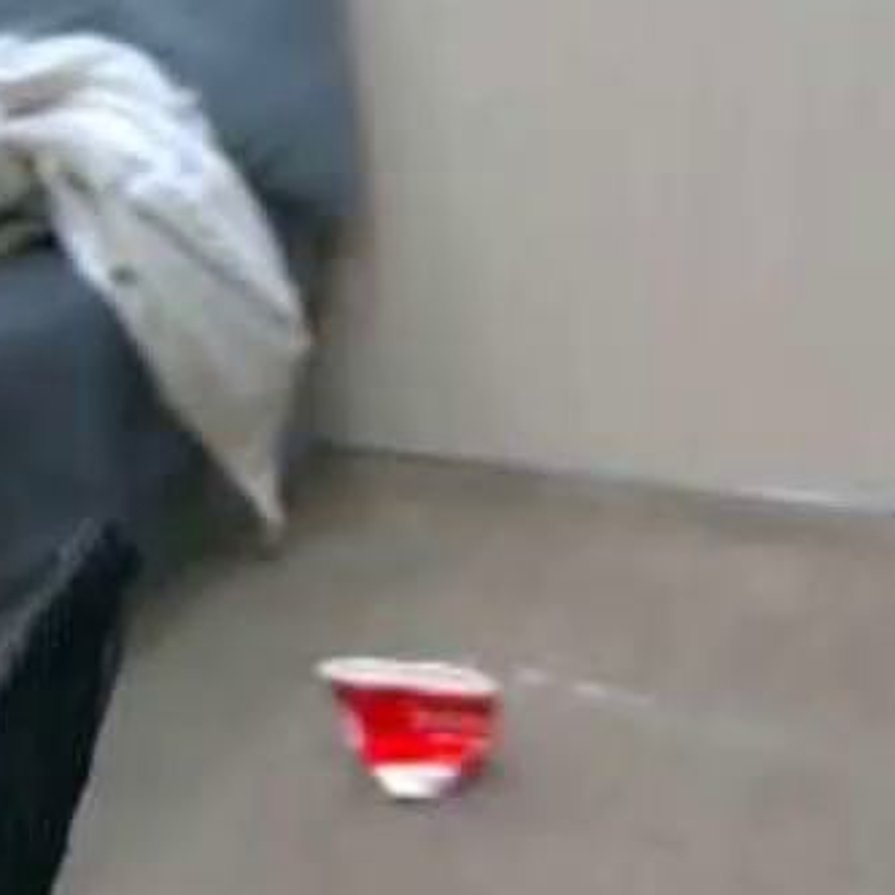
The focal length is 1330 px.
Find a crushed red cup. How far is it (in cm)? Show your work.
Location: (424, 723)
Endpoints: (345, 725), (495, 736)
Size in pixels = √((495 - 345)² + (736 - 725)²) = 150 px
Real size ≈ 13.1 cm
Depth = focal length · real size / size in pixels = 1330 · 13.1 / 150 = 116.2 cm
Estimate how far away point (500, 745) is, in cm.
117.9
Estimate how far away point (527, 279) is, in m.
1.594
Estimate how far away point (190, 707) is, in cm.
124.9
